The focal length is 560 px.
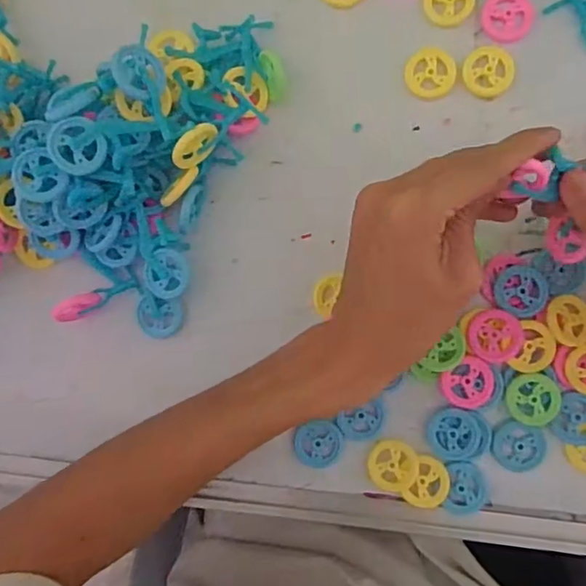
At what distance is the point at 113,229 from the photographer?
330 mm

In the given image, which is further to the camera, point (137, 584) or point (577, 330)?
point (137, 584)

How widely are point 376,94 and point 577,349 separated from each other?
191 mm

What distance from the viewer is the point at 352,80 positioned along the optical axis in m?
0.341

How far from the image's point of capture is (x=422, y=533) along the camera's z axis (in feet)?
1.292

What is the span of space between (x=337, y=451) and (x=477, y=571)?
0.144 metres

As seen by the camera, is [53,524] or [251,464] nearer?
[53,524]

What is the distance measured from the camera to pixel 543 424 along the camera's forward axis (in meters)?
0.321

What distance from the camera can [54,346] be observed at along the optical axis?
1.234ft

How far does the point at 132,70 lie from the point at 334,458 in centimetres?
24.7

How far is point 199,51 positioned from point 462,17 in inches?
6.27

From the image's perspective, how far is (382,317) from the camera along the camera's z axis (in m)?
0.251

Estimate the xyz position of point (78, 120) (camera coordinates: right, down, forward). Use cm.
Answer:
(-11.4, -9.2, 29.7)

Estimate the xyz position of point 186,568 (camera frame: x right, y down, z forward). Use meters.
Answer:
(-0.090, 0.234, 0.476)

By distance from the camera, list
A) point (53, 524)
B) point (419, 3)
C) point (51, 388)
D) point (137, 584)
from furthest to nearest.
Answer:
point (137, 584)
point (51, 388)
point (419, 3)
point (53, 524)

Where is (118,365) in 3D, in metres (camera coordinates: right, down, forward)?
(-0.123, 0.051, 0.397)

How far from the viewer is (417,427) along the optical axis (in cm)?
33.1

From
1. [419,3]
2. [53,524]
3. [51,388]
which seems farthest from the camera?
[51,388]

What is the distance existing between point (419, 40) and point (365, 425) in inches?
9.25

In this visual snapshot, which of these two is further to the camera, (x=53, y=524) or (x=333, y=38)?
(x=333, y=38)

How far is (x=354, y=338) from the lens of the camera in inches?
10.23

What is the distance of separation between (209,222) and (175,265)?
0.130 feet

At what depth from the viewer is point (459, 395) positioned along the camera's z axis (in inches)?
12.88
